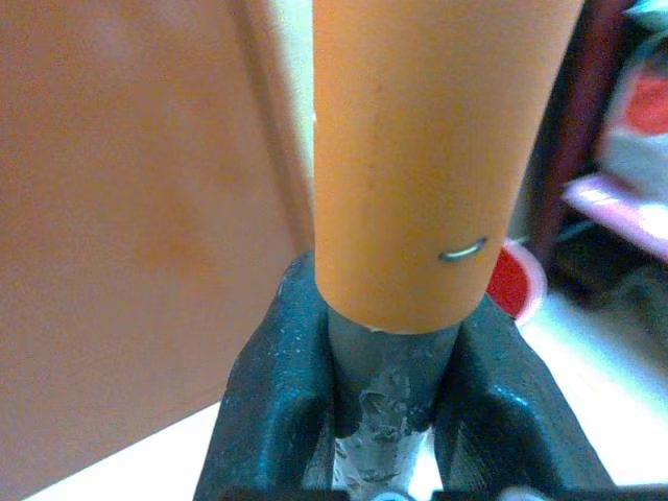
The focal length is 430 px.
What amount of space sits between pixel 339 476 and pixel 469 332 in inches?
1.78

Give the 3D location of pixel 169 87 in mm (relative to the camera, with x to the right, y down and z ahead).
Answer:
(-206, -200, 519)

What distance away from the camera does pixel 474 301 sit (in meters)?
0.061

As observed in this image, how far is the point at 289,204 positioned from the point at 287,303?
634 mm

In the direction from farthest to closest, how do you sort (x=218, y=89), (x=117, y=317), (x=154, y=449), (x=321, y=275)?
(x=154, y=449) → (x=117, y=317) → (x=218, y=89) → (x=321, y=275)

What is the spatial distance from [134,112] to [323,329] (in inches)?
21.48

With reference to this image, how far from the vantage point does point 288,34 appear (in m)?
0.541

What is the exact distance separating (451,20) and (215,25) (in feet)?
1.778

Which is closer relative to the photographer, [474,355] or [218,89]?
[474,355]

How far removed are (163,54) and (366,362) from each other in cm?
54.2

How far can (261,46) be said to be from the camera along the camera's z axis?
53.5cm

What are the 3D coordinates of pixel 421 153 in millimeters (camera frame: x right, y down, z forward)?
(10, -12, 51)

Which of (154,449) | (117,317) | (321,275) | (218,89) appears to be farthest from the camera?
(154,449)

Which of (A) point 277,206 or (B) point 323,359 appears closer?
(B) point 323,359

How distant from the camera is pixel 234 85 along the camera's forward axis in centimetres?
54.9

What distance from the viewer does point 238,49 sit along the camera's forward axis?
20.73 inches

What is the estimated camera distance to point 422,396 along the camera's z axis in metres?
0.068

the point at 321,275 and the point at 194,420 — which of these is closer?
the point at 321,275

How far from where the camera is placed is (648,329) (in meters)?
0.826

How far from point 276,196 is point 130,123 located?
0.757 feet

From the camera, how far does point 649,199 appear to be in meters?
0.666

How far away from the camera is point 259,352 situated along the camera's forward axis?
0.212ft

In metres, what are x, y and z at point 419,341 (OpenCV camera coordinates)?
(0.012, 0.013, 0.060)
